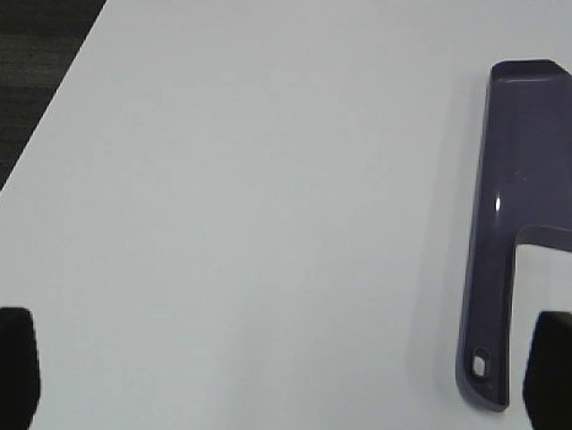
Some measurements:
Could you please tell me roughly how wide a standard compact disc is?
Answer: A standard compact disc is about 12 centimetres across.
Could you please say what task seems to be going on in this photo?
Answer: The gripper may be about to pick up or use the dustpan, though it isn't holding anything yet.
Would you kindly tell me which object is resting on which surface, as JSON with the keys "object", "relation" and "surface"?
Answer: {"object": "dark purple dustpan", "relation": "on", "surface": "white table"}
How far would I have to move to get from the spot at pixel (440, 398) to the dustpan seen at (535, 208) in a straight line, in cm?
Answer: 17.1
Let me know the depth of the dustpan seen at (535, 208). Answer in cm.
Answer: 45.5
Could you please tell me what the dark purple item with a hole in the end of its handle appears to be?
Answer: A dustpan
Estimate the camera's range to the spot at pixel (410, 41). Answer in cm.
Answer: 59.3
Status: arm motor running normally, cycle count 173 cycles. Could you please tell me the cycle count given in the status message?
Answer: The cycle count is 173 cycles.
